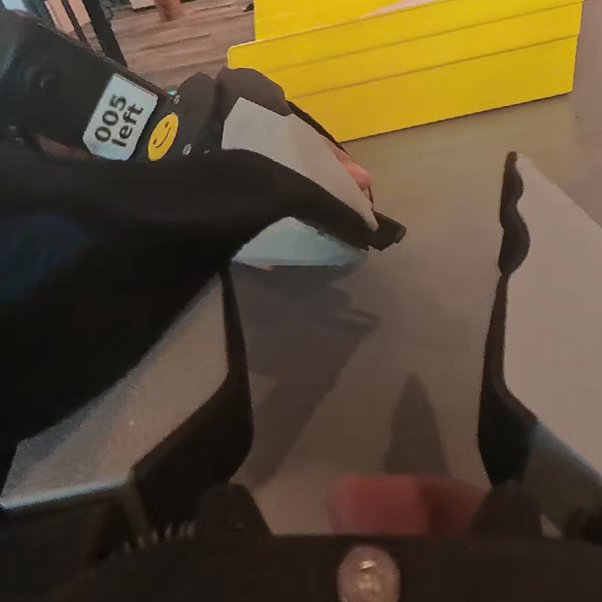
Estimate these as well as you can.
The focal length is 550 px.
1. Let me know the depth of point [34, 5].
Measured from the camera, point [34, 5] is 684 millimetres away.
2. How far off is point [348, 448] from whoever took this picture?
Point [348, 448] lies at roughly 242 millimetres from the camera.
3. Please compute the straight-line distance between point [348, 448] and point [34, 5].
As the crow flies, point [348, 448] to point [34, 5] is 718 millimetres.
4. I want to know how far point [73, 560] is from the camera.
The depth of point [73, 560] is 63 millimetres.
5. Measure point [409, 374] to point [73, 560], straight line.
From point [409, 374] to point [73, 560] it is 210 millimetres.
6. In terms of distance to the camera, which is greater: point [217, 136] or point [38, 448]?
Between point [217, 136] and point [38, 448], the greater distance from the camera belongs to point [217, 136].
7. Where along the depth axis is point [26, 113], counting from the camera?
Along the camera's viewing axis, point [26, 113] is 232 millimetres out.
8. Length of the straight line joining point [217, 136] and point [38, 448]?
In the real scene, point [217, 136] and point [38, 448] are separated by 195 millimetres, point to point.
